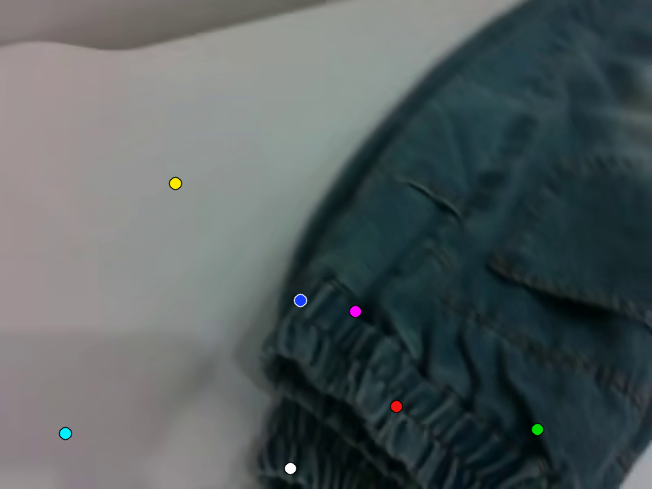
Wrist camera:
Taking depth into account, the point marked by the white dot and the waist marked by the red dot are 4.9 cm apart.
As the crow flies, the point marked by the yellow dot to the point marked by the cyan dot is 12.9 cm.
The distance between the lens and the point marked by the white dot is 24.8 cm.
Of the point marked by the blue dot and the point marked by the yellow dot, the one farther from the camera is the point marked by the yellow dot.
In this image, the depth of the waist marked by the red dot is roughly 25.7 cm.
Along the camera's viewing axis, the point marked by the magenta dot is 27.6 cm out.
